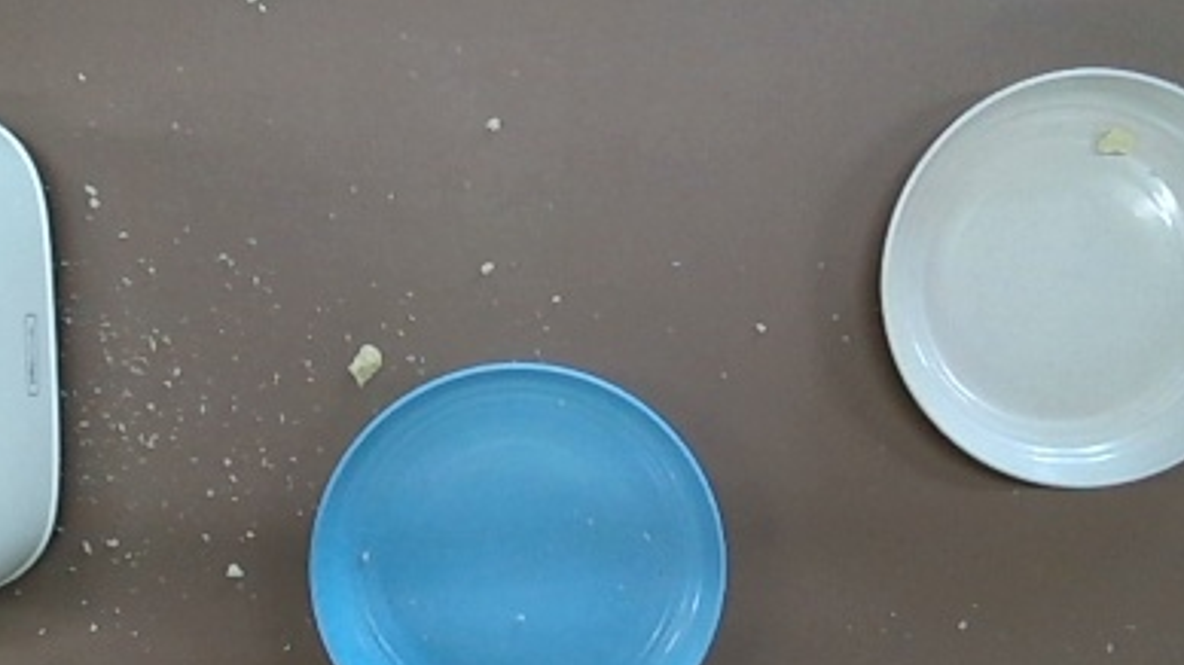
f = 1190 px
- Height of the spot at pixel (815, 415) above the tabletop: 0.0 centimeters.
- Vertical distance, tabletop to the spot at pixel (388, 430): 1.6 centimeters.
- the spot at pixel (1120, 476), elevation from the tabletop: 2.1 centimeters.
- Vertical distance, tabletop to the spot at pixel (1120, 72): 1.7 centimeters.
